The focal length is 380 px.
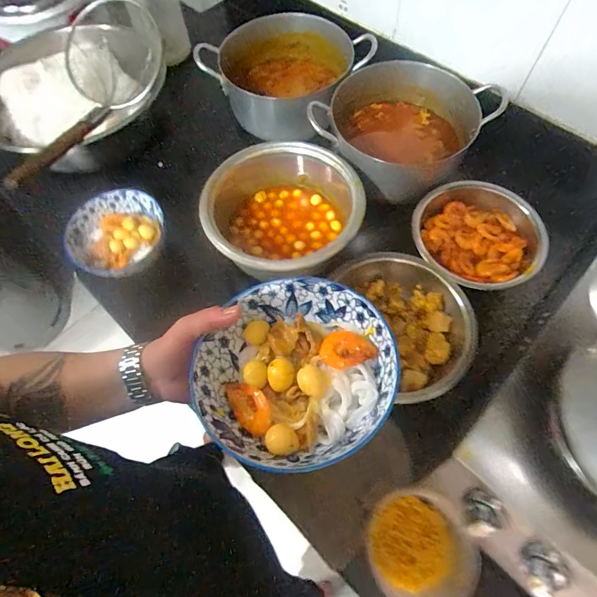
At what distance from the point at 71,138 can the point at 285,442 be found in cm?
70.8

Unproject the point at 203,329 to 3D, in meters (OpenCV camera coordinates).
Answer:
(-0.085, 0.028, 0.340)

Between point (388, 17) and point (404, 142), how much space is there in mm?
446

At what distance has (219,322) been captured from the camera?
0.339 m

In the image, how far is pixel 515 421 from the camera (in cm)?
58.2

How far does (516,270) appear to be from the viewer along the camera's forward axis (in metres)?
0.657

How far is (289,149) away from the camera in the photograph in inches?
27.19

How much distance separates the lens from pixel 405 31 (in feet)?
3.344

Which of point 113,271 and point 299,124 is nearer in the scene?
point 113,271

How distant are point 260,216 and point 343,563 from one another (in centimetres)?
58.7

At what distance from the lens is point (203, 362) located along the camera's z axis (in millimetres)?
343

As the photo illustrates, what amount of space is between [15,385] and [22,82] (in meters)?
0.789

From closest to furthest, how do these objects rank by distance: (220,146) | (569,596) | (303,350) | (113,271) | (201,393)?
(201,393)
(303,350)
(569,596)
(113,271)
(220,146)

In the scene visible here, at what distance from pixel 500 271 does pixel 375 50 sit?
508 mm

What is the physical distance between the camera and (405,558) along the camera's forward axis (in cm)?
51.1

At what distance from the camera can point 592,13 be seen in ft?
2.013

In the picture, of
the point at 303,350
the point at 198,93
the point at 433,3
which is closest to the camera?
the point at 303,350

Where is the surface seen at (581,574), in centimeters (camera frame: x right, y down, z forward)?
(30.1, 29.4, 40.3)

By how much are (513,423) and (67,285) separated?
1.307 m

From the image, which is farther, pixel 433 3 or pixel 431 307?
pixel 433 3

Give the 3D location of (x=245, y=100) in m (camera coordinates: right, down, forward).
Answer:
(-0.112, -0.414, 0.793)

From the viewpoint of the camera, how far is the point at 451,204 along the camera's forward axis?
2.366 feet
